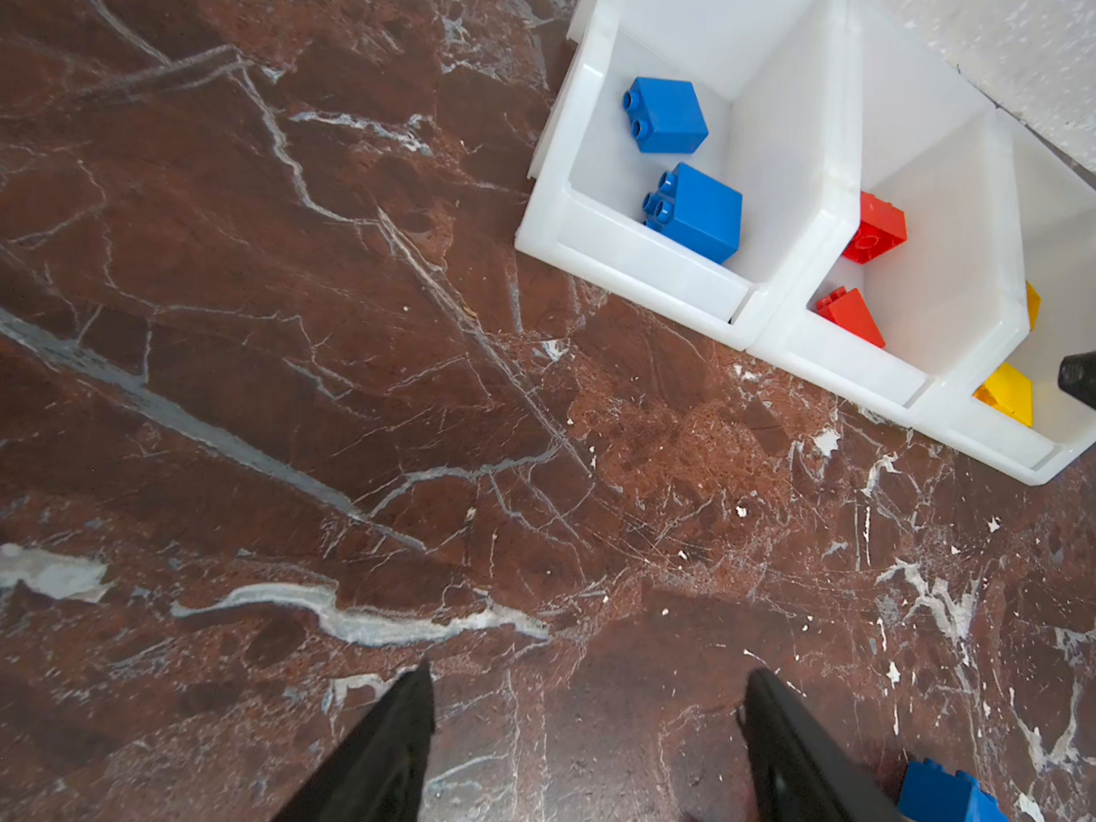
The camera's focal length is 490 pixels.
The breadth of the blue brick located at <660, 102> is about 4.2 cm.
The blue brick located at <660, 102> has a depth from the camera of 26.4 cm.
